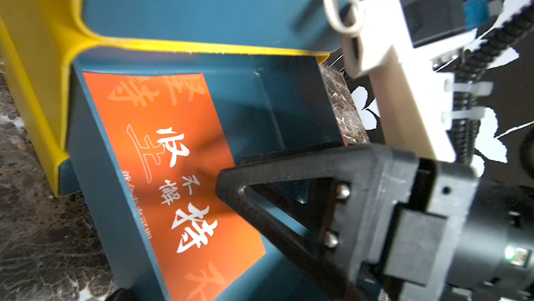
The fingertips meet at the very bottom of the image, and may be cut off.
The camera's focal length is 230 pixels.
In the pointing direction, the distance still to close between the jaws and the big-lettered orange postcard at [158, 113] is 8cm.
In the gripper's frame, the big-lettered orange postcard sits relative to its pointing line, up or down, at 5cm up.
